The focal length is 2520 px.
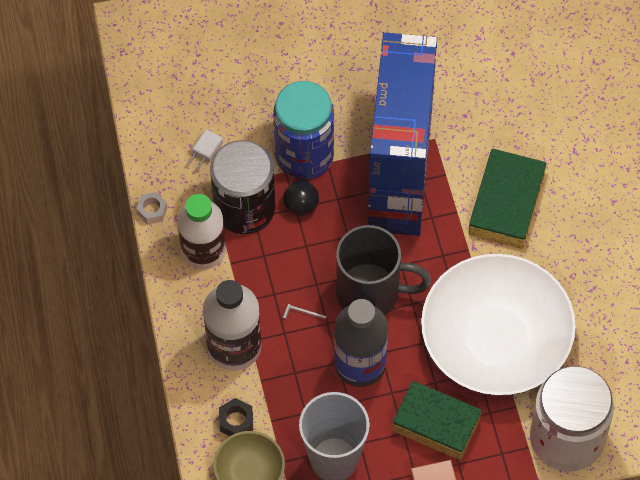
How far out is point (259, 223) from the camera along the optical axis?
299.0 centimetres

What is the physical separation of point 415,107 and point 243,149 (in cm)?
21.9

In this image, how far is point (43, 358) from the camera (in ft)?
11.85

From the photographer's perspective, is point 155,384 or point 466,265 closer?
point 466,265

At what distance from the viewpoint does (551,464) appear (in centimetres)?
286.9

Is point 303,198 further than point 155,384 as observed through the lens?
No

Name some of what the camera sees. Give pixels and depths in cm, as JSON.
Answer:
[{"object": "box", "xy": [401, 132], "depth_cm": 283.8}, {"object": "nut", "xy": [231, 409], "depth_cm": 290.2}]

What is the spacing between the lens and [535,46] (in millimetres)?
3119

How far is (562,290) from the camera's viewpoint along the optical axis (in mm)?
2928

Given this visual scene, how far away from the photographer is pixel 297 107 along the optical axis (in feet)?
9.63

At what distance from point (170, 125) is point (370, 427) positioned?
463mm

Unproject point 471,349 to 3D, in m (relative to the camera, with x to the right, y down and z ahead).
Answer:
(0.177, 0.128, 2.941)

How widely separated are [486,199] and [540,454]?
322mm

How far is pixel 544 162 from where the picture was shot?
3.01 metres

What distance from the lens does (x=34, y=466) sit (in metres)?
3.54

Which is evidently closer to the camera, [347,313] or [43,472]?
[347,313]

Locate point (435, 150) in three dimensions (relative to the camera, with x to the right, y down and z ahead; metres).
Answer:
(0.140, -0.109, 3.057)

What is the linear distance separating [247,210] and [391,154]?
214 millimetres
